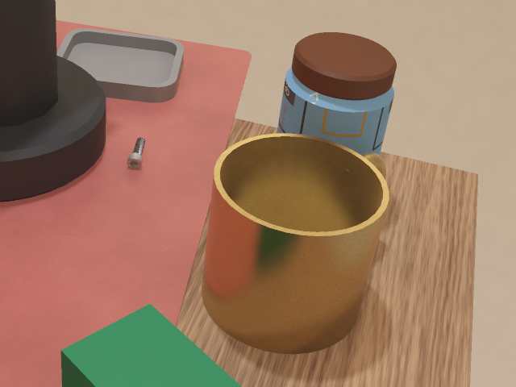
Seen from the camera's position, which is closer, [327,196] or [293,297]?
[293,297]

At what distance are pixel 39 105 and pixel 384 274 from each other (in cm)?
22.8

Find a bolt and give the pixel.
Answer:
[136, 155]

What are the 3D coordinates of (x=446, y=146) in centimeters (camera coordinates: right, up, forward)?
(54.3, 13.6, 236.6)

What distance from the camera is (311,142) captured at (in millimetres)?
436

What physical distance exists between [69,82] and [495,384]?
1.33 metres

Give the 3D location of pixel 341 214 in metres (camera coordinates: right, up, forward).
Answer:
(0.046, -0.012, 0.450)

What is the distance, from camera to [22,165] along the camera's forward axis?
0.47m

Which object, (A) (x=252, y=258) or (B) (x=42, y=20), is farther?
(B) (x=42, y=20)

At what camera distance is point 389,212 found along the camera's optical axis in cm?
52.2

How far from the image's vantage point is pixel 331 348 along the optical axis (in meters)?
0.42

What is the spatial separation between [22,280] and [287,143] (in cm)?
15.7

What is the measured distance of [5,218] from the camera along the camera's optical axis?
1.540 ft

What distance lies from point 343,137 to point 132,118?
176mm

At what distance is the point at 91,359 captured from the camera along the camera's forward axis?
0.32 metres

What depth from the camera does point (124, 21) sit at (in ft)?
9.15

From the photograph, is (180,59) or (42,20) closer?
(42,20)

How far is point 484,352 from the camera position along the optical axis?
1702mm
